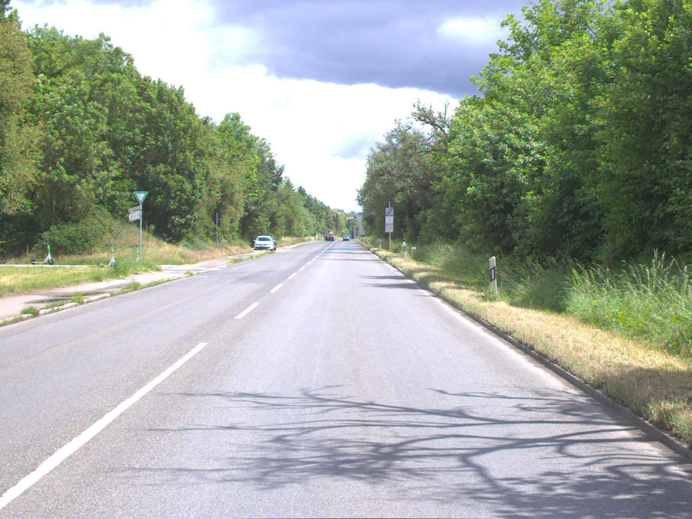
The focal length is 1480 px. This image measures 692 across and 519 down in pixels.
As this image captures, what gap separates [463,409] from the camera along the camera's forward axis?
1310cm

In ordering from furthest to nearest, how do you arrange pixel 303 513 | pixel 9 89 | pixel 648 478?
pixel 9 89 > pixel 648 478 > pixel 303 513

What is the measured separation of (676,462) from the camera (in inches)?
401

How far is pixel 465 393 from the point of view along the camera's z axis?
1447 cm

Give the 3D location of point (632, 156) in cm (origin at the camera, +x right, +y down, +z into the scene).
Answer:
(606, -217, 3136)

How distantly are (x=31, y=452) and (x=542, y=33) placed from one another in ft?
149

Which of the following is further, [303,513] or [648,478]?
[648,478]

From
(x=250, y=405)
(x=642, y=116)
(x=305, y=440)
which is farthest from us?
(x=642, y=116)

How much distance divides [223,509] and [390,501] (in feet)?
3.16

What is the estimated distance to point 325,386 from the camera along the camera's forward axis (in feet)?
49.0

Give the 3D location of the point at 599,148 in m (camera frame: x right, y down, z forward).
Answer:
(6.29, -2.73, 36.72)

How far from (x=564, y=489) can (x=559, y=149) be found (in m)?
32.6

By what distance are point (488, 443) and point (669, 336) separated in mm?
8802

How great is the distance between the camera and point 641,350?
18.2 meters

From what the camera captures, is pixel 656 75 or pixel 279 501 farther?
pixel 656 75

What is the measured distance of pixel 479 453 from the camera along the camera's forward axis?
1043 cm

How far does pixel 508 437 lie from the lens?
11234 mm

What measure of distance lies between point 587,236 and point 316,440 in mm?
28855

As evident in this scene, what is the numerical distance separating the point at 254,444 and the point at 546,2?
120 ft

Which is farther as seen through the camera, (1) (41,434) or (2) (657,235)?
(2) (657,235)

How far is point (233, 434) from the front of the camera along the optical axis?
1144cm

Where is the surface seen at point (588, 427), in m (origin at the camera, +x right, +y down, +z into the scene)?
(1.97, 1.35, 11.99)

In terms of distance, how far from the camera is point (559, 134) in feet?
124
